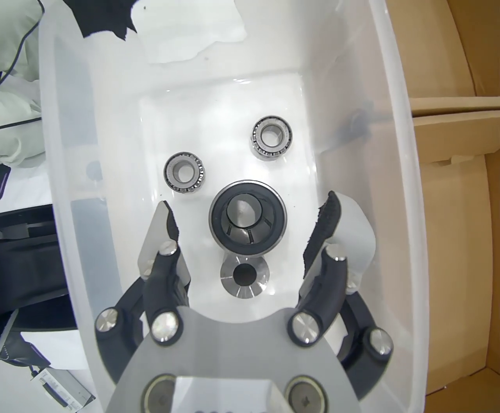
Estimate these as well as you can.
| the small metal collet breadth | 4 cm |
| the small metal collet camera distance | 14 cm |
